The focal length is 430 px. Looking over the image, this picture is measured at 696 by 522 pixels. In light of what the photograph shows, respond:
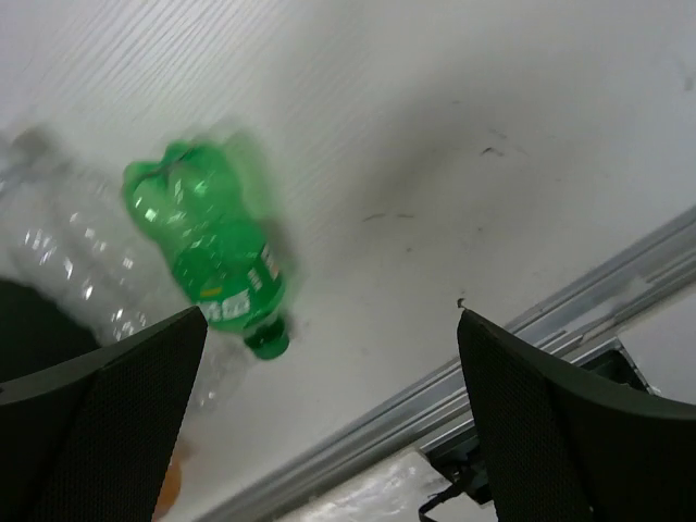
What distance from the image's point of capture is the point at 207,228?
0.23 meters

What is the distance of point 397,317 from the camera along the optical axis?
0.33 metres

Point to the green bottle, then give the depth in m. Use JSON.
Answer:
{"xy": [208, 250], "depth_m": 0.236}

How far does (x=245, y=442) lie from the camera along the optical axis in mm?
397

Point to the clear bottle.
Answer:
[65, 262]

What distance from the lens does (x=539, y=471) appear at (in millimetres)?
86

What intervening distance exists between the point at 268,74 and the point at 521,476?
233 mm

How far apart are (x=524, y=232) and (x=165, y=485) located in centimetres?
34.5

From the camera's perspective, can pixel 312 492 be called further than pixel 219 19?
Yes

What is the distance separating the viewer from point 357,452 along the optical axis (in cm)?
41.1

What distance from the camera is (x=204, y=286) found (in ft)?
0.80

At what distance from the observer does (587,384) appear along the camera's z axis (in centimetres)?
8.4

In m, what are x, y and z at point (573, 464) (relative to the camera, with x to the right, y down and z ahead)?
(0.039, 0.034, 0.073)

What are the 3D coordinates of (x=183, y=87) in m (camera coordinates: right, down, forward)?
(-0.096, -0.104, 0.245)

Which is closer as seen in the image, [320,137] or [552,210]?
[320,137]

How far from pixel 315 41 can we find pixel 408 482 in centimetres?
39.9

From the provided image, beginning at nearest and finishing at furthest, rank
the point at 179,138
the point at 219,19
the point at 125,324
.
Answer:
the point at 219,19 → the point at 179,138 → the point at 125,324

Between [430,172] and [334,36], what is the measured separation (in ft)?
0.33

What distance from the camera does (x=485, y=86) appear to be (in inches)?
9.88
